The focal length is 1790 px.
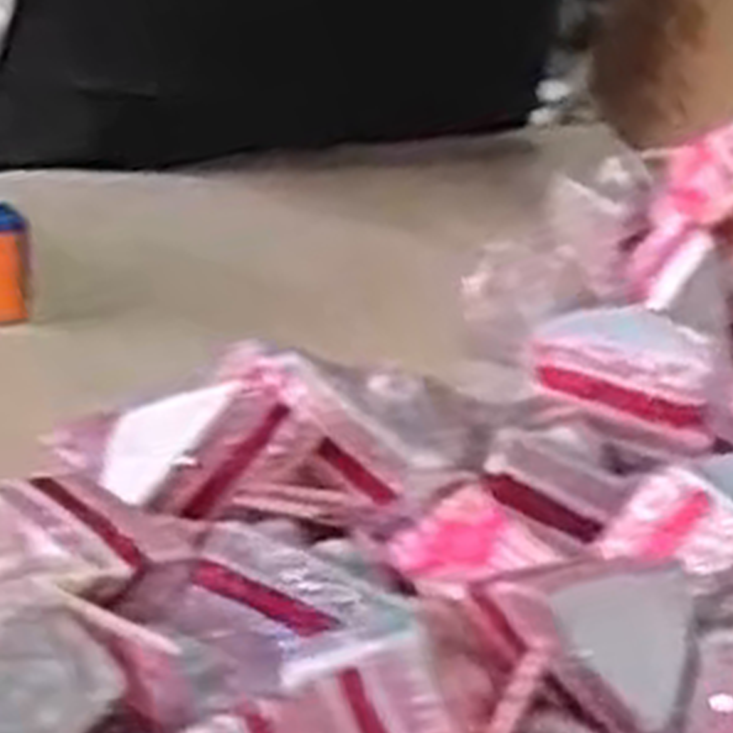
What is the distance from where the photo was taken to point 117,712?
0.668 metres

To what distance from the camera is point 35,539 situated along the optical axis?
673 mm

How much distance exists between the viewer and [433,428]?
2.683 feet

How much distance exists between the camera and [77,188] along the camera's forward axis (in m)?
1.327

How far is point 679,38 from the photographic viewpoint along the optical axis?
1.338m

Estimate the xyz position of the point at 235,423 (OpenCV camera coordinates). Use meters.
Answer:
(-0.057, 0.025, 0.777)

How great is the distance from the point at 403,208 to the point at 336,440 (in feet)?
1.703

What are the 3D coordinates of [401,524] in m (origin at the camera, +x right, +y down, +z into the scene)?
(0.014, 0.065, 0.737)

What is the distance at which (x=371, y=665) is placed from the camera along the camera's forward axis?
2.062 ft

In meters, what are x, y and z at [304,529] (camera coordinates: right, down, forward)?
(-0.026, 0.069, 0.763)

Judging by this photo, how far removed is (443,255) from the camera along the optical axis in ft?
3.975

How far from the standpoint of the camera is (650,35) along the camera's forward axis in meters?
1.350

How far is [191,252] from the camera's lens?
125.5cm
